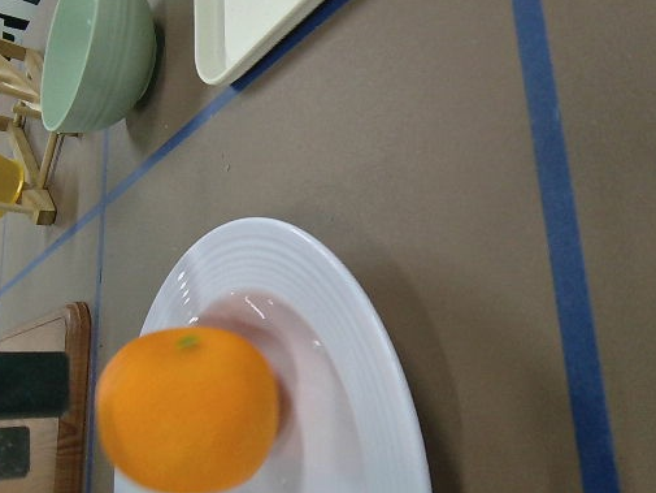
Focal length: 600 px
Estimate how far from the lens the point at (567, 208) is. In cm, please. It's 17.7cm away.
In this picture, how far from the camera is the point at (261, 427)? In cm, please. Around 24.1cm.
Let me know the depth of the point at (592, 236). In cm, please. 17.0cm, roughly.
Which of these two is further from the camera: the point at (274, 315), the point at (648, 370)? It would be the point at (274, 315).
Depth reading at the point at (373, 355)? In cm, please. That's 18.1cm.
